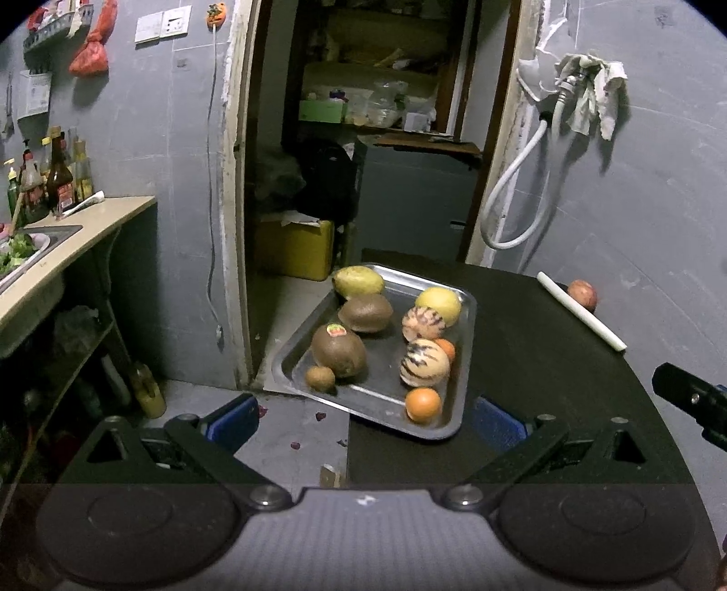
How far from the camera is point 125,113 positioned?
0.631m

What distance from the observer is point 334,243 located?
1.914 m

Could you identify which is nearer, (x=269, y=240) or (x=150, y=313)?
(x=150, y=313)

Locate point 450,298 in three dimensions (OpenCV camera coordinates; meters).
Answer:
(0.110, -0.025, 0.437)

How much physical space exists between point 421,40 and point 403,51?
0.138 metres

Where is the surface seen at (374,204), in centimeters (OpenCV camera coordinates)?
(2.4, -41.8, 121.4)

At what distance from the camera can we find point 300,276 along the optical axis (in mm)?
1923

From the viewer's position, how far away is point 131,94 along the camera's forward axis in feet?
1.971

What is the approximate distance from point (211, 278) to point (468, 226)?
809 millimetres

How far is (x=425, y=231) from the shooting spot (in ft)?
4.222

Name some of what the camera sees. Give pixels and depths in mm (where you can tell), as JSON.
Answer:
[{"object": "yellow box", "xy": [296, 248], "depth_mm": 1803}, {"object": "dark table", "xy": [536, 364], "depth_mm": 431}, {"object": "mango", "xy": [358, 281], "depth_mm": 443}, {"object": "lemon", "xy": [439, 305], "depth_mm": 433}, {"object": "steel tray", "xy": [468, 337], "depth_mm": 436}, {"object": "sink", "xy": [63, 231]}]

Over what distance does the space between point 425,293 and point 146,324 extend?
106.4 centimetres

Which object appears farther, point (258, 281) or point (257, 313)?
point (258, 281)

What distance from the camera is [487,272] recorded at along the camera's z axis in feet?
2.125

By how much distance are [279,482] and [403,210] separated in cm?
105.7

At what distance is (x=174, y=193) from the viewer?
789 millimetres

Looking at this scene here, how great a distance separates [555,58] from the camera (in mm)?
518

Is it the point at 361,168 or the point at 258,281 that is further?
the point at 258,281
